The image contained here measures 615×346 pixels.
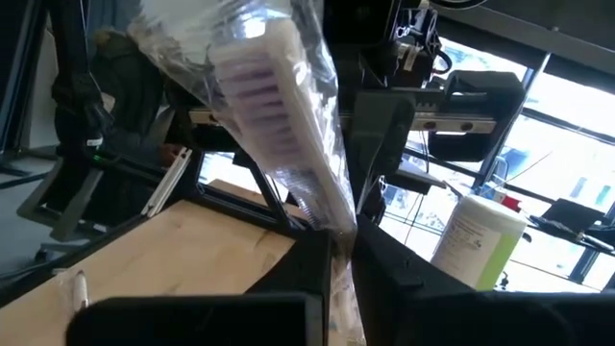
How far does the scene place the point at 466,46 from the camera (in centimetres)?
321.8

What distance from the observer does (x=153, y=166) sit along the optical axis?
27.60 inches

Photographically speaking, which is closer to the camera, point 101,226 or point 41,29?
point 101,226

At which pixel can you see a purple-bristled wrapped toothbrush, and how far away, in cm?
(275, 106), 7.1 cm

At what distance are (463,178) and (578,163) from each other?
1248 mm

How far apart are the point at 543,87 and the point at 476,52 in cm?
81.4

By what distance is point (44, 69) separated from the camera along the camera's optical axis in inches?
84.31

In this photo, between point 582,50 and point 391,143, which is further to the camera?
point 582,50

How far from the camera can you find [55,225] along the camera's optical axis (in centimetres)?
107.7

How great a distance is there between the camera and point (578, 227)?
7.329 ft

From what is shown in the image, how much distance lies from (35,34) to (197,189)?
2265 millimetres

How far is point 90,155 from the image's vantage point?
0.666m

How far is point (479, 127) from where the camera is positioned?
0.173 metres

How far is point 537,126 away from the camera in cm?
333.6

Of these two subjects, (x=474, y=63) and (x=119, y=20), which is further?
(x=474, y=63)

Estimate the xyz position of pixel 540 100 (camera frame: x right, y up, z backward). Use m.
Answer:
(2.418, 0.770, -3.276)

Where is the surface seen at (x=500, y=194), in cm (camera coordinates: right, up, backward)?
(126.0, -14.8, -208.3)

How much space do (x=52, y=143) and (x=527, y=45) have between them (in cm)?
444.5
